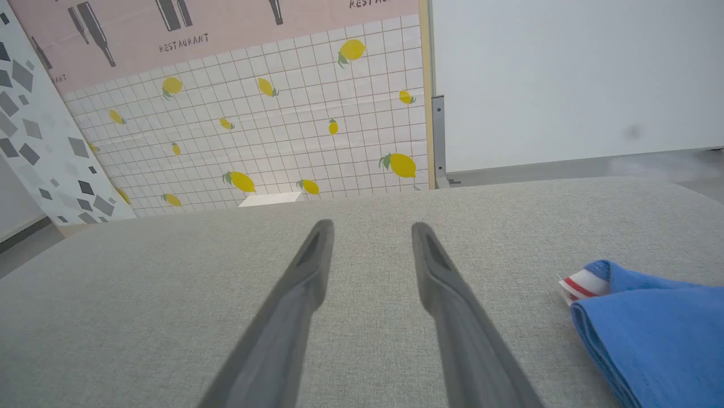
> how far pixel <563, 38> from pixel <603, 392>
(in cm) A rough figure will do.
103cm
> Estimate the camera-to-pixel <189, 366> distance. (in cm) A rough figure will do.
22cm
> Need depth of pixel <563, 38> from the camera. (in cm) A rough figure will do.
83cm
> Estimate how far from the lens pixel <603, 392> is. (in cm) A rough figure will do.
16cm
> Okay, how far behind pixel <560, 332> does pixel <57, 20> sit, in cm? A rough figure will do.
61cm
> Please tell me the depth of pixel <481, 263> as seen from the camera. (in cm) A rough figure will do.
26cm
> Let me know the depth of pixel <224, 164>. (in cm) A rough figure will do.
101cm
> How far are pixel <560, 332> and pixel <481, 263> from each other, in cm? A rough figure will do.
8cm
